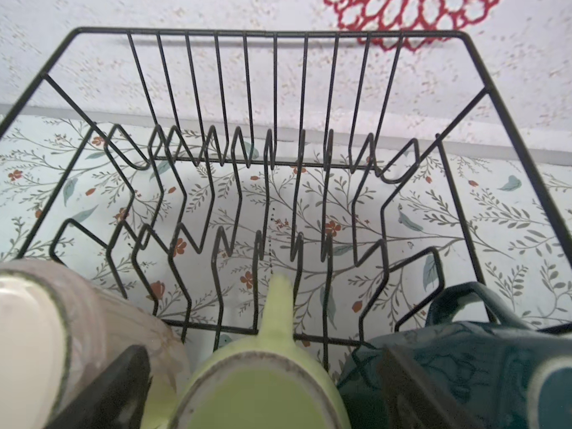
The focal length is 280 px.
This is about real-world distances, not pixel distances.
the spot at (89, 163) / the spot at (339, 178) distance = 0.280 m
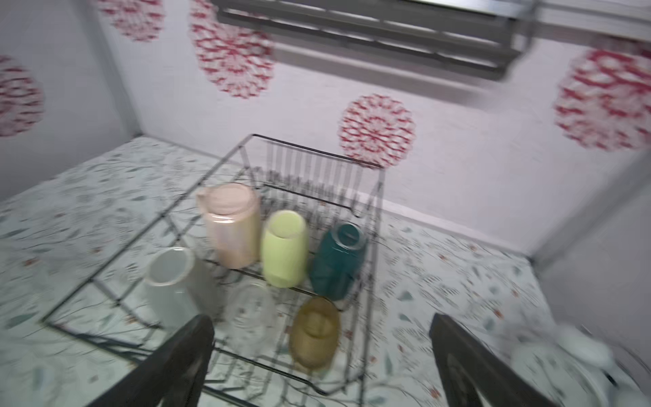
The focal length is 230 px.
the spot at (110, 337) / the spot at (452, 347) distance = 0.449 m
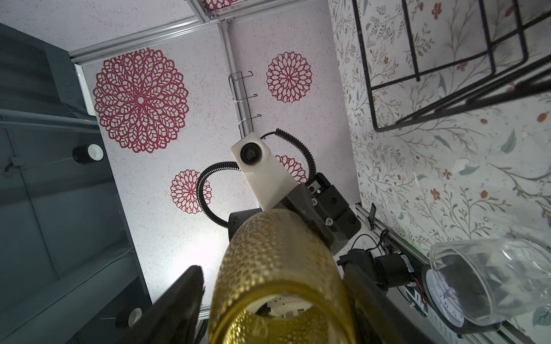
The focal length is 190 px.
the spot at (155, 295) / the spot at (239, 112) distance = 0.812 m
